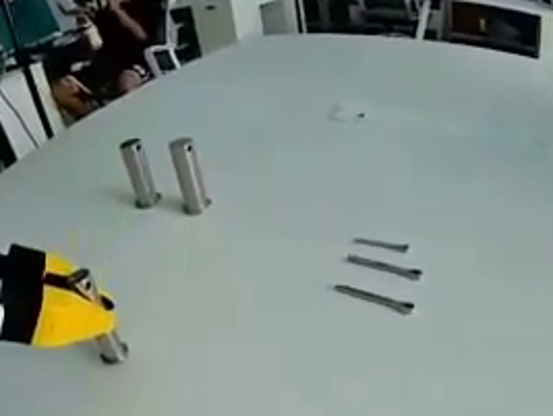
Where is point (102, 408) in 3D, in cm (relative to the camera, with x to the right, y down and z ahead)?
(-9.8, 11.1, 21.4)

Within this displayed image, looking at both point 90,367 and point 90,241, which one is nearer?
point 90,367

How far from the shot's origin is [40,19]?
1.616 m

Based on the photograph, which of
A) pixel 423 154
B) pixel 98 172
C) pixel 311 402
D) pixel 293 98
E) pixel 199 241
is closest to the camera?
pixel 311 402

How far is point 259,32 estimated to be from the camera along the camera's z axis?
147.10 inches

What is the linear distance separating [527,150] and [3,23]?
2.144 metres

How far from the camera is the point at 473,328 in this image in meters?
0.238

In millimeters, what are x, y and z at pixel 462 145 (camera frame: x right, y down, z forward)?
(203, -77, 451)

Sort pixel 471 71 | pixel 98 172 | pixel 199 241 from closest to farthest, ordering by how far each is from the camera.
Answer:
pixel 199 241
pixel 98 172
pixel 471 71

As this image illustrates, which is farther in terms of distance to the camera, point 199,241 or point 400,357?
point 199,241

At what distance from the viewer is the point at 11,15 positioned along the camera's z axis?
1528mm

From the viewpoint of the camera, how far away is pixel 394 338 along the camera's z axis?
0.239 metres

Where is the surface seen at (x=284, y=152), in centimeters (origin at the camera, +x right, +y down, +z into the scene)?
(0.9, -6.0, 46.6)

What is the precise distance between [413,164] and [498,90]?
0.347 metres

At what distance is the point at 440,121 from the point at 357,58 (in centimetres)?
35.6

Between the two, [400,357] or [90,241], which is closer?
[400,357]

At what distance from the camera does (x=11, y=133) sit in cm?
184.4

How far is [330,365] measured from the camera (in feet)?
0.745

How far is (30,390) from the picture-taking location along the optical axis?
229 mm

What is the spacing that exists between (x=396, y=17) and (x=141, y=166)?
4921mm

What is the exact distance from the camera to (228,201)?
0.390 m

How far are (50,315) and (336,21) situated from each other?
5503mm

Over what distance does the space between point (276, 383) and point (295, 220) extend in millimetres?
157
